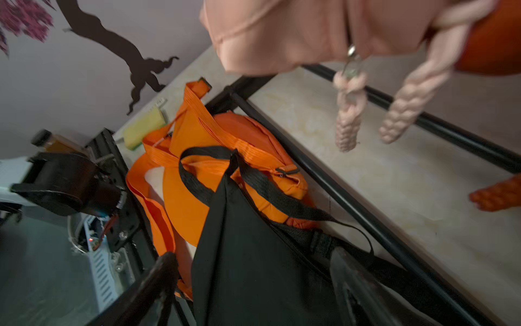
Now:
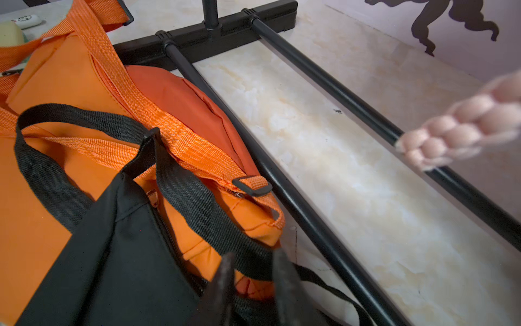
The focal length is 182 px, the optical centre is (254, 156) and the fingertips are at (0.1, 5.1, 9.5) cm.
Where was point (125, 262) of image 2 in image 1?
[234, 215]
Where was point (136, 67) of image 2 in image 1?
[219, 116]
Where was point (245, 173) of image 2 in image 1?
[284, 164]
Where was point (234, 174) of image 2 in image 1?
[277, 165]
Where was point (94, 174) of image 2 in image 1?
[210, 178]
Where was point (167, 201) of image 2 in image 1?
[247, 184]
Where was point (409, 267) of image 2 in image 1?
[426, 216]
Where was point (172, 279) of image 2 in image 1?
[256, 220]
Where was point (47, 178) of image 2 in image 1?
[192, 183]
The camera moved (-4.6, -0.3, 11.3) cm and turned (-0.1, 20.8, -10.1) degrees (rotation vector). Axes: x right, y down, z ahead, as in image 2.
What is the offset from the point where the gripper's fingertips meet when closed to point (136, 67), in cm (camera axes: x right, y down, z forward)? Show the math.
Same point in image 1: (219, 116)
Lens distortion: small
Corrected for the turn = (219, 116) rotated by (0.1, -20.8, 10.1) degrees = (151, 97)
Parallax in y = 97 - 67 = 30 px
Pixels from centre = 97 - 156 = -59 px
Depth = (focal length × move down - pixels from centre × move ahead) / parallax = (182 × (-0.3) - (-59) × 11.3) / 30 = (-54.6 - (-666.7)) / 30 = 612.1 / 30 = 20.4 cm
Right of the camera ≈ -13.1 cm
Down from the camera ≈ -9.2 cm
Offset = (right, down, depth) - fingertips = (-13.1, -9.2, 20.4) - (0.1, 5.1, 9.5) = (-13.2, -14.3, 10.9) cm
Between the fingers? no
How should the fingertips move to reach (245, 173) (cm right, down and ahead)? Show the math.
Same point in image 1: (284, 164)
Lens distortion: small
Corrected for the turn = (284, 164) rotated by (0.1, -20.8, 10.1) degrees = (216, 163)
Parallax in x = 216 - 245 = -29 px
Pixels from centre = 216 - 254 = -38 px
Depth = (focal length × move right - pixels from centre × move ahead) / parallax = (182 × (-4.6) - (-38) × 11.3) / (-29) = (-837.2 - (-429.4)) / (-29) = -407.8 / (-29) = 14.1 cm
Right of the camera = (x - centre x) × depth / focal length = (245 - 254) × 14.1 / 182 = -0.7 cm
Down from the camera = (y - centre y) × depth / focal length = (173 - 156) × 14.1 / 182 = 1.3 cm
Offset = (right, down, depth) - fingertips = (-0.7, 1.3, 14.1) - (0.1, 5.1, 9.5) = (-0.8, -3.8, 4.6) cm
Between the fingers? no
